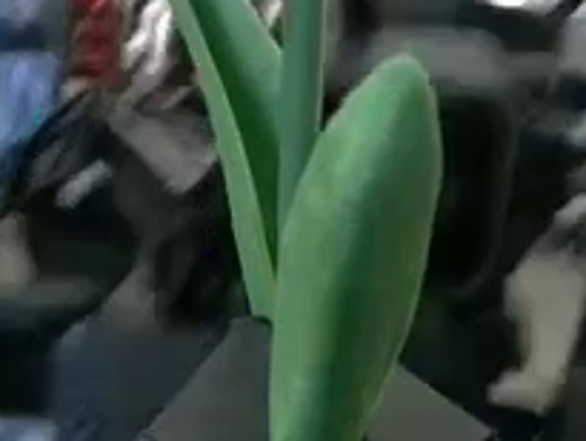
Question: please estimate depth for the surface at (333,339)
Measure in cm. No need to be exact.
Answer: Depth: 8 cm.

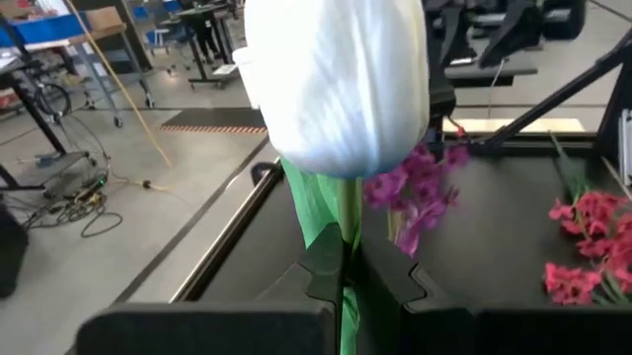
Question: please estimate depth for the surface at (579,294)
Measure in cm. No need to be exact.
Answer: Depth: 44 cm.

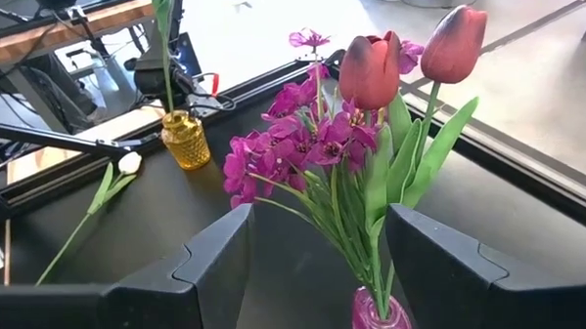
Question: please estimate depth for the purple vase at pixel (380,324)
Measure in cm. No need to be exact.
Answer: Depth: 30 cm.

